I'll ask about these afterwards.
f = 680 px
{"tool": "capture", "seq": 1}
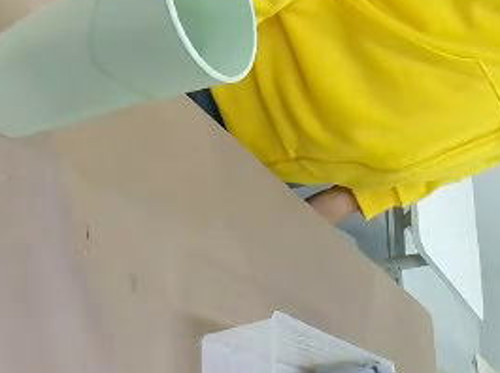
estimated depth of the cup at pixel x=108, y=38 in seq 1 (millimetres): 332
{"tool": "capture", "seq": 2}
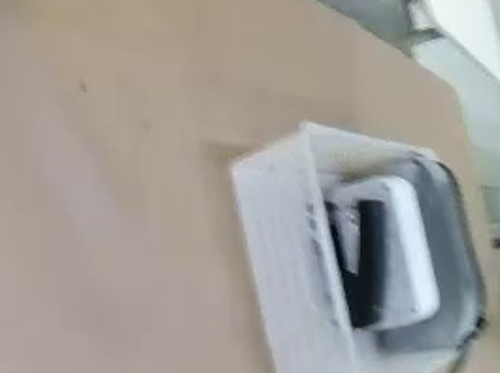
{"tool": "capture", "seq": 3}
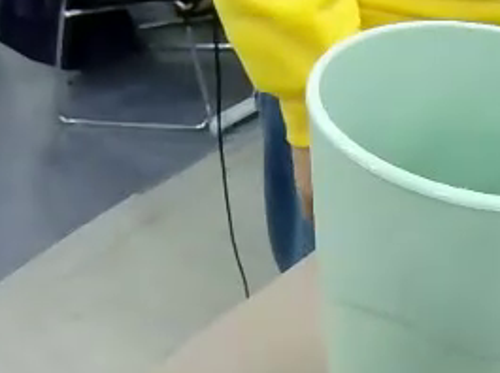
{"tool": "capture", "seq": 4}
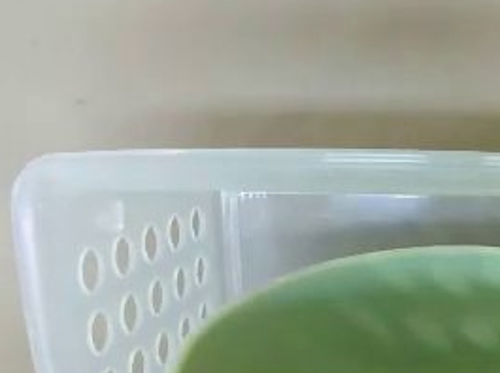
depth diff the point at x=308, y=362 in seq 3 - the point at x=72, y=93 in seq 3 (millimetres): -1927
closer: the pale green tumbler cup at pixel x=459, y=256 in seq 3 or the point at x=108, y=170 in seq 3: pale green tumbler cup at pixel x=459, y=256 in seq 3
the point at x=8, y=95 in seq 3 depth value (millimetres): 2281
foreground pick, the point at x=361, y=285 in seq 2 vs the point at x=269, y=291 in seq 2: point at x=269, y=291 in seq 2
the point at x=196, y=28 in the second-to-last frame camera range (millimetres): 2520
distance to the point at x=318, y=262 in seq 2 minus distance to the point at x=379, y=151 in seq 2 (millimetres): -136
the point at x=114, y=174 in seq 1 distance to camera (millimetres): 503
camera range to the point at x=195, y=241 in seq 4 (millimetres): 165
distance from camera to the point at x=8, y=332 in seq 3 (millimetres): 1405
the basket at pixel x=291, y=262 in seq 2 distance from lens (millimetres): 492
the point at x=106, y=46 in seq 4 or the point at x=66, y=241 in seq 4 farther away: point at x=106, y=46 in seq 4
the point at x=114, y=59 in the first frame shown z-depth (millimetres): 337
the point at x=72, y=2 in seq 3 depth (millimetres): 1967
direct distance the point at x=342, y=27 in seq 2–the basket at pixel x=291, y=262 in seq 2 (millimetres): 375
